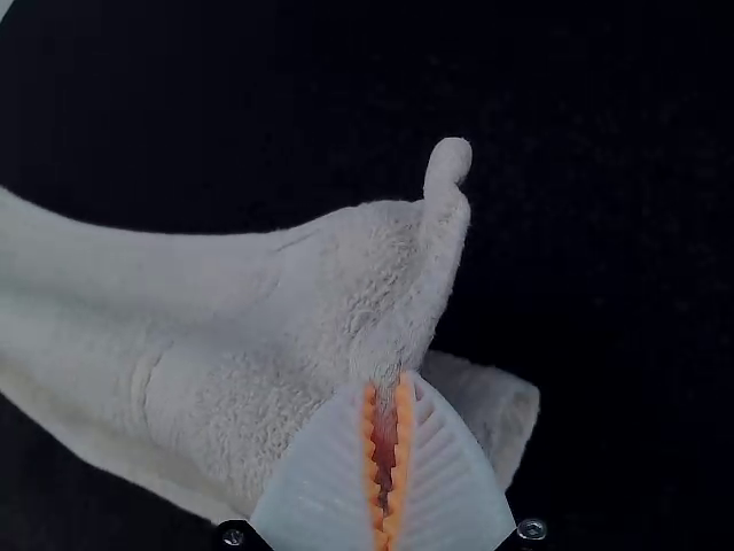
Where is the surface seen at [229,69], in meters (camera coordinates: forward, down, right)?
(0.298, -0.111, -0.074)

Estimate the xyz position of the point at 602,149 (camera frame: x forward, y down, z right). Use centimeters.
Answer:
(19.5, -4.6, 7.6)

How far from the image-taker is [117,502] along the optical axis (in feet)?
0.803

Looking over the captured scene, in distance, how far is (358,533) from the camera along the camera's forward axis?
0.090m

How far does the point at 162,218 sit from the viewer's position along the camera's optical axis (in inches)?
11.18

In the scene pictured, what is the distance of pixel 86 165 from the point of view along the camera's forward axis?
0.337m

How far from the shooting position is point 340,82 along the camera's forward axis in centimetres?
25.8

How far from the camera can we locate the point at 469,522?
9.1cm

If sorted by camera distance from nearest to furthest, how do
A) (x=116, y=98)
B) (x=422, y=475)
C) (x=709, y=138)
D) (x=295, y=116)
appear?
(x=422, y=475)
(x=709, y=138)
(x=295, y=116)
(x=116, y=98)

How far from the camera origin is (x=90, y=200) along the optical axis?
12.70 inches

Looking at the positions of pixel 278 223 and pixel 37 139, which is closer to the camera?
pixel 278 223

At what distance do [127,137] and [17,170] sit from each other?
0.467 ft

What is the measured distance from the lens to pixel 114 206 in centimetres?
30.8

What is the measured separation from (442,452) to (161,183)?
0.774ft

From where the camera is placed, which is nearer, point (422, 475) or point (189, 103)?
point (422, 475)

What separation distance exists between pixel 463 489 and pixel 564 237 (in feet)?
0.380

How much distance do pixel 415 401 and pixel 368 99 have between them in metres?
0.164

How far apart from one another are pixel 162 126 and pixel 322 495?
265mm

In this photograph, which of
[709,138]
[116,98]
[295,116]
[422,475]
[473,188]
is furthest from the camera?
[116,98]

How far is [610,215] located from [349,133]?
110 millimetres

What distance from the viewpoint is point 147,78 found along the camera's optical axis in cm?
33.6

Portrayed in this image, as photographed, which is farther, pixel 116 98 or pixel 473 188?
pixel 116 98

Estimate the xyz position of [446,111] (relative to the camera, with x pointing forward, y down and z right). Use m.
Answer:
(0.228, -0.065, 0.026)
